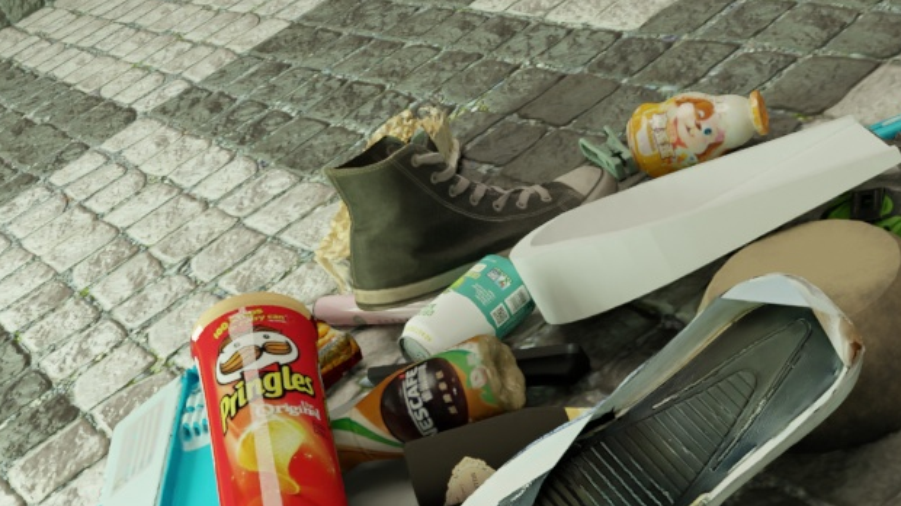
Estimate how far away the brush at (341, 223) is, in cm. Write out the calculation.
Opposite edges: (449, 110), (318, 264)
Real size parallel to the image plane ~ 18.3 cm
Size in the image = sqrt((449 - 318)**2 + (264 - 110)**2) = 202 px
Focal length ~ 1330 px
Depth = focal length * real size / size in the image = 1330 * 18.3 / 202 = 120.5 cm
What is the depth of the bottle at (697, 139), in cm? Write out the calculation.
Opposite edges: (627, 147), (764, 102)
Real size parallel to the image plane ~ 11.6 cm
Size in the image = sqrt((764 - 627)**2 + (147 - 102)**2) = 144 px
Depth = focal length * real size / size in the image = 1330 * 11.6 / 144 = 107.1 cm
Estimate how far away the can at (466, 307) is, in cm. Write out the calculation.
Opposite edges: (405, 361), (515, 268)
Real size parallel to the image plane ~ 10.6 cm
Size in the image = sqrt((515 - 405)**2 + (361 - 268)**2) = 144 px
Depth = focal length * real size / size in the image = 1330 * 10.6 / 144 = 97.9 cm
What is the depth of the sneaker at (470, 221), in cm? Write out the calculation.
Opposite edges: (355, 302), (598, 163)
Real size parallel to the image plane ~ 22.1 cm
Size in the image = sqrt((598 - 355)**2 + (302 - 163)**2) = 280 px
Depth = focal length * real size / size in the image = 1330 * 22.1 / 280 = 105.0 cm
